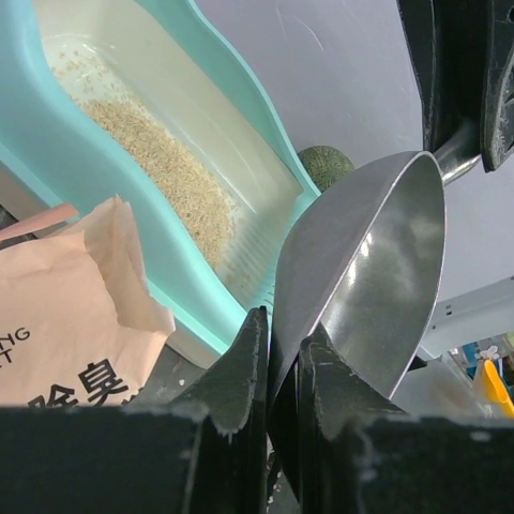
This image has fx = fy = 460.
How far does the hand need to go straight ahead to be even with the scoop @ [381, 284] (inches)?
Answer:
Roughly 1.9 inches.
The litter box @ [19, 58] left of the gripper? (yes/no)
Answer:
Yes.
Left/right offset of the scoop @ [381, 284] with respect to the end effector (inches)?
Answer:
Right 1.8 inches.
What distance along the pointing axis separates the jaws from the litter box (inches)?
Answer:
Roughly 9.7 inches.
